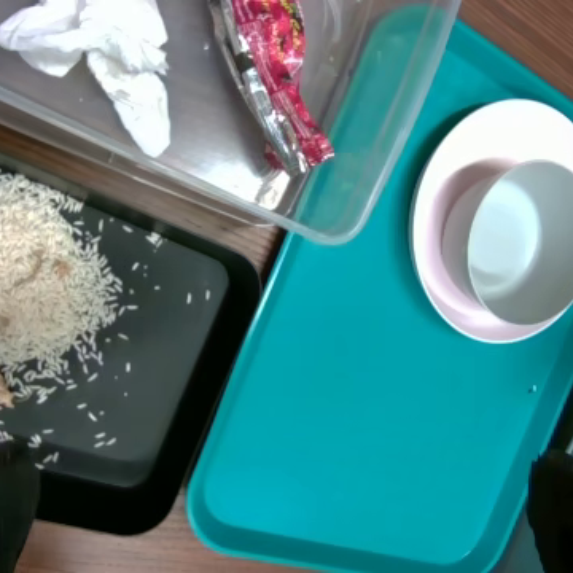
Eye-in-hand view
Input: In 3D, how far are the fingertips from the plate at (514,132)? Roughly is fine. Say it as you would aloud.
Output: thirty-eight centimetres
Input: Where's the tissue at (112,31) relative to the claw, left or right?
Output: left
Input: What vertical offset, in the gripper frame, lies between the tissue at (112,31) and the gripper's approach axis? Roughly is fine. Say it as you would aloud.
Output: seven centimetres up
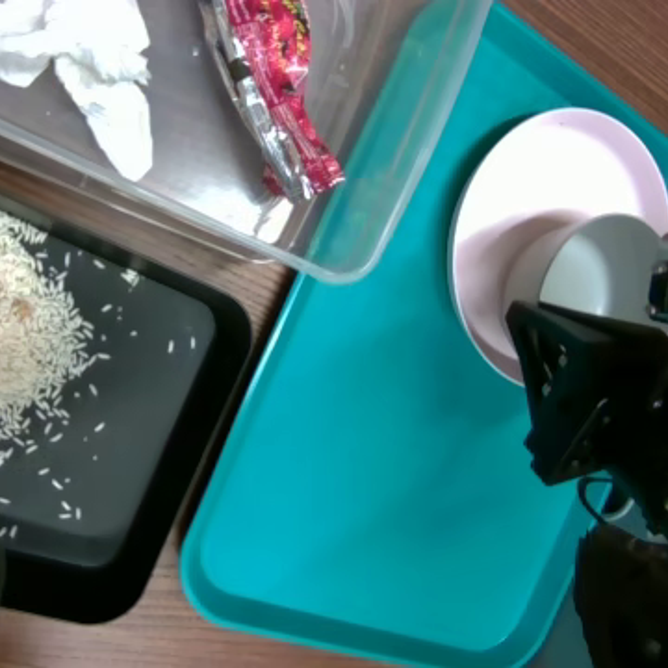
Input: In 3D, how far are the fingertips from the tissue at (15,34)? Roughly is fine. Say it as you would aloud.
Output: twenty-five centimetres
